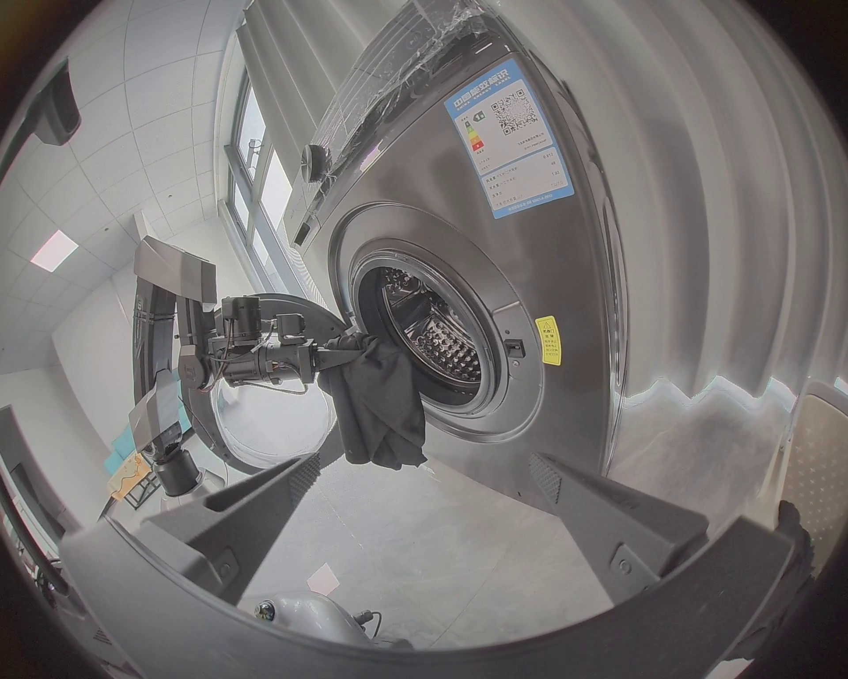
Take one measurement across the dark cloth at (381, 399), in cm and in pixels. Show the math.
Real size ≈ 13.1 cm
Opposite edges: (336, 413), (417, 390)
Size in pixels = √((417 - 336)² + (413 - 390)²) = 84 px
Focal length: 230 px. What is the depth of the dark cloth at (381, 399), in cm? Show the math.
Distance from the camera = focal length · real size / size in pixels = 230 · 13.1 / 84 = 35.9 cm
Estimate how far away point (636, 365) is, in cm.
47.6
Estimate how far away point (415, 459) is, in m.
0.372
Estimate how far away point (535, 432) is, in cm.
28.9
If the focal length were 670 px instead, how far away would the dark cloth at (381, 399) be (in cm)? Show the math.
Distance from the camera = focal length · real size / size in pixels = 670 · 13.1 / 84 = 104.5 cm
